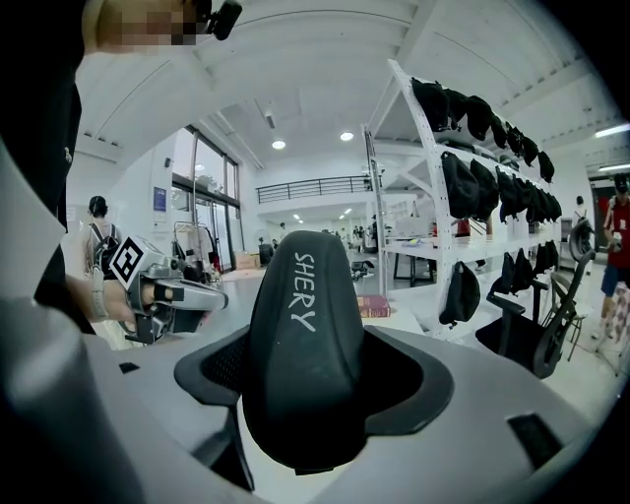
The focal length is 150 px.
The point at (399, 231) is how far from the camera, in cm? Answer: 219.1
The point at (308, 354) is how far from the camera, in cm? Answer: 7.0
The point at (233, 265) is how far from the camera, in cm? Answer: 447.7
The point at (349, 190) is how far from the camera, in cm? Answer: 563.5
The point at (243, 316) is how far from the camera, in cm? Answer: 169.0
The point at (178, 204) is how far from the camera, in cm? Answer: 252.8
